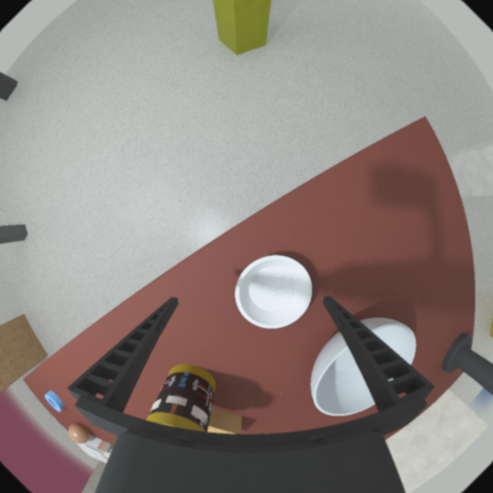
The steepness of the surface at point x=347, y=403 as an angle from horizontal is 78°.
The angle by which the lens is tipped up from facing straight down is 6°.
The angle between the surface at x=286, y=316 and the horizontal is 57°.
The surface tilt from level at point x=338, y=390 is 57°.
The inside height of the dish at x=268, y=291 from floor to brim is 0.014 m.
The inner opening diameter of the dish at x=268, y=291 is 0.063 m.
